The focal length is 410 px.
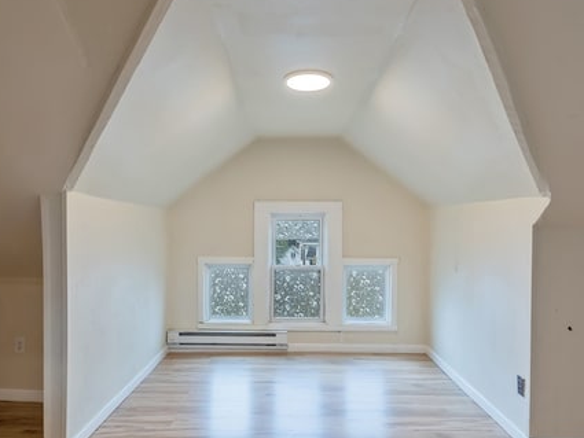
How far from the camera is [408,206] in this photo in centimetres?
427

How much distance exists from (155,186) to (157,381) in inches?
62.9

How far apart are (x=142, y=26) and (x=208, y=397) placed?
97.3 inches

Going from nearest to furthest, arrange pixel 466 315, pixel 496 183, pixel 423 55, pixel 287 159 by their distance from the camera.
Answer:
pixel 423 55
pixel 496 183
pixel 466 315
pixel 287 159

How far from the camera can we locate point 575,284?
2.32m

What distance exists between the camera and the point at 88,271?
2430mm

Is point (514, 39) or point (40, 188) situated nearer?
point (514, 39)

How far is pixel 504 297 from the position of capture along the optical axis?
261 centimetres

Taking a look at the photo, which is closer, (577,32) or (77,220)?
(577,32)

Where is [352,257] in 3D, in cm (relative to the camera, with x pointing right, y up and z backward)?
(62, -40, -427)

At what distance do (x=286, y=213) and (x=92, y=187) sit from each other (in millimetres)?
2195

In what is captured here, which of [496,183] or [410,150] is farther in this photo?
[410,150]

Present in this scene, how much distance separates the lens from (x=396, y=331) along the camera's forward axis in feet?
13.8

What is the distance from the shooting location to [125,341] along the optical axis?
3.03m

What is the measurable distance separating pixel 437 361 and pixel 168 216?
9.75 ft

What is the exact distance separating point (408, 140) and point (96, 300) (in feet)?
7.91

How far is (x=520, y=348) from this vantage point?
2421mm

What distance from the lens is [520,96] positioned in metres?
1.89

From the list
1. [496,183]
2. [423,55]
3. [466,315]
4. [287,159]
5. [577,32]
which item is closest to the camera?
[577,32]

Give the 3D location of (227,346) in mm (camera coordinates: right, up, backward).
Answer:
(-651, -1288, -4123)

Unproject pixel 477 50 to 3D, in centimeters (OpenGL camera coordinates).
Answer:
(79, 72, -180)

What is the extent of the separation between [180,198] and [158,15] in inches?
104

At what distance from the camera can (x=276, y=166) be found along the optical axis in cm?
425
